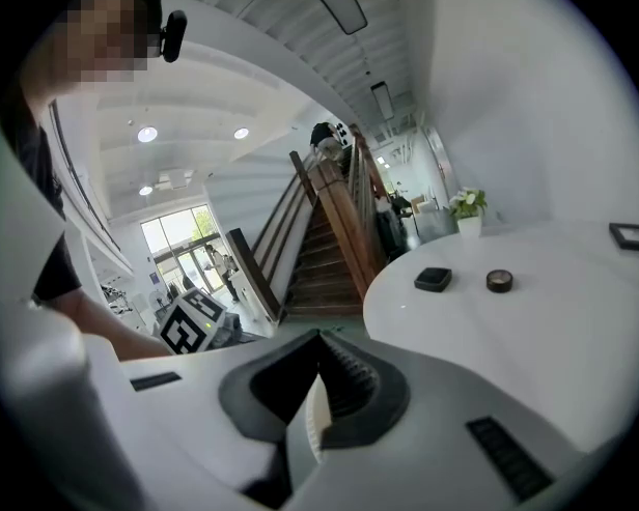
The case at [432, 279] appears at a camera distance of 279 millimeters.
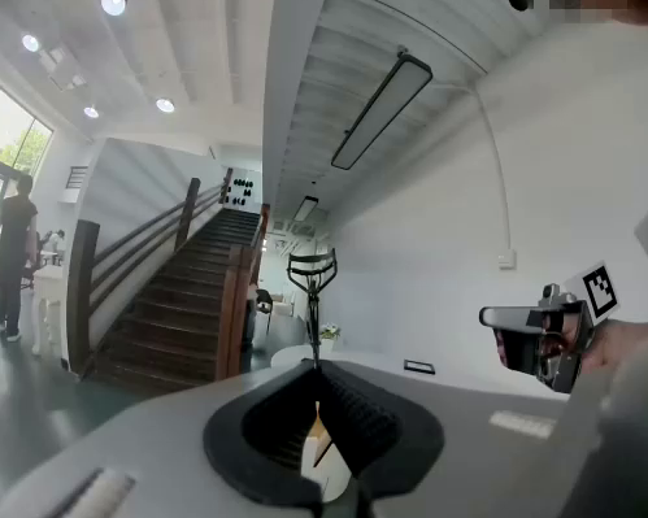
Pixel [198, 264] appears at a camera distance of 2658 millimeters.
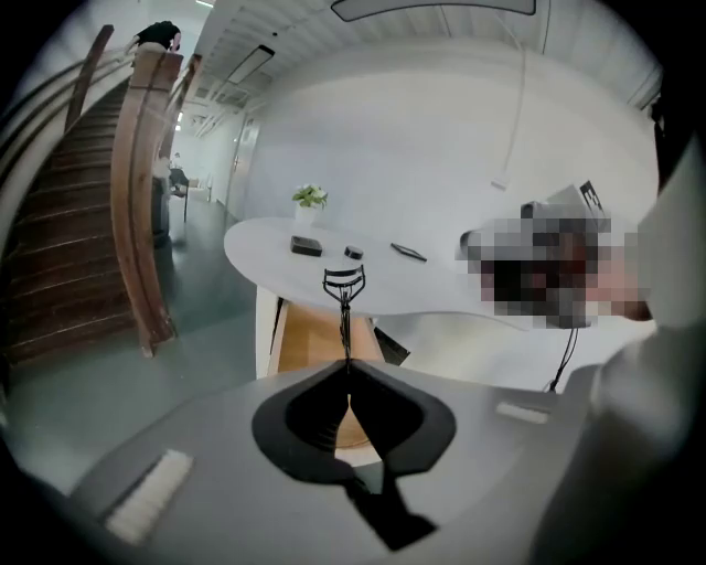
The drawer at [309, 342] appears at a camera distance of 420 millimeters.
